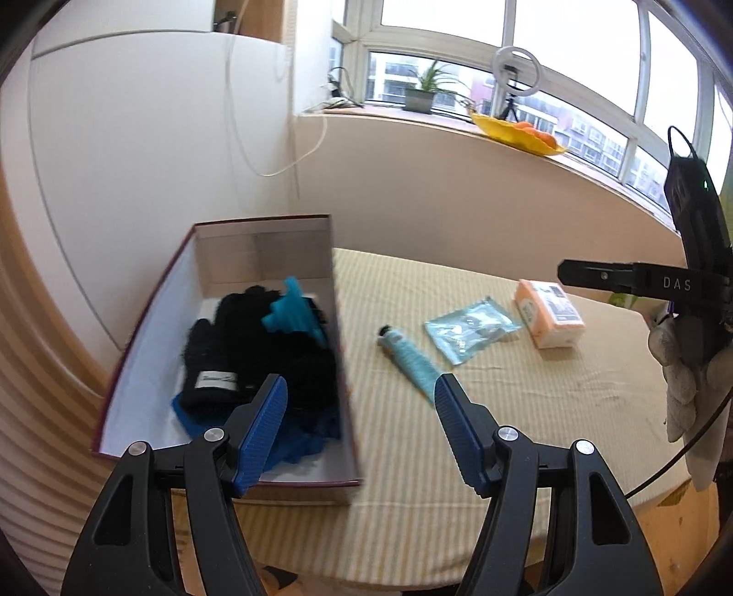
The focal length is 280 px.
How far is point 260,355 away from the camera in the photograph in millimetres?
241

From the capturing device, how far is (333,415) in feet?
0.754

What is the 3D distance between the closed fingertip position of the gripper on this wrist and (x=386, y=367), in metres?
0.177

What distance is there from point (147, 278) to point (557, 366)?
57.0 cm

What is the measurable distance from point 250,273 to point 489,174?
0.590m

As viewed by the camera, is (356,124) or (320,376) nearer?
(320,376)

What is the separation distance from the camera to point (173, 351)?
0.842 ft

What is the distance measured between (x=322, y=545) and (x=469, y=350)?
0.265m

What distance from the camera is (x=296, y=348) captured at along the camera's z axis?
244 mm

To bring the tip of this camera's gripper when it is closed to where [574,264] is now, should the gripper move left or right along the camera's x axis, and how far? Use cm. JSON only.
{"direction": "right", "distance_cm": 13.9}

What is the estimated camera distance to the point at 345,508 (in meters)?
0.190

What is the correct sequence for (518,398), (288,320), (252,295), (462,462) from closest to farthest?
(462,462) < (288,320) < (518,398) < (252,295)

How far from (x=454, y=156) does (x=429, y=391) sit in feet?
1.847

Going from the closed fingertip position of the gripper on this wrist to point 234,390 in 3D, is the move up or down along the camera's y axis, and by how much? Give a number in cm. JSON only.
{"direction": "down", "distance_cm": 3.4}

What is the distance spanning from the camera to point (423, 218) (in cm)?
70.9

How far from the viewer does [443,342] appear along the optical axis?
1.082 feet

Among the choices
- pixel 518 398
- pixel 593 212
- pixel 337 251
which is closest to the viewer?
pixel 518 398

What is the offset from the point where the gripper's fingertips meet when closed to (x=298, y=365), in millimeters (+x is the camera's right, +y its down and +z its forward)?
(-51, 15, 96)

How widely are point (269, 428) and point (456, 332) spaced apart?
29.5 centimetres

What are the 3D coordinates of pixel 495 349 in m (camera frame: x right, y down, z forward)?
(0.172, 0.057, 0.331)

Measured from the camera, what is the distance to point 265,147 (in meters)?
0.525

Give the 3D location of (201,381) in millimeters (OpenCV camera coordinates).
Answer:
(-136, 65, 209)

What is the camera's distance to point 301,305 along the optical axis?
24.2 centimetres

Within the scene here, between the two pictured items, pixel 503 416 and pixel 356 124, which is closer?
pixel 503 416

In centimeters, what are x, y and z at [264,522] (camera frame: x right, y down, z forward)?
(-7.9, 17.8, 17.1)

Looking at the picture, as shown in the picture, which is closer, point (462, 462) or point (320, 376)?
point (462, 462)

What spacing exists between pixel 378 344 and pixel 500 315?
0.179 metres
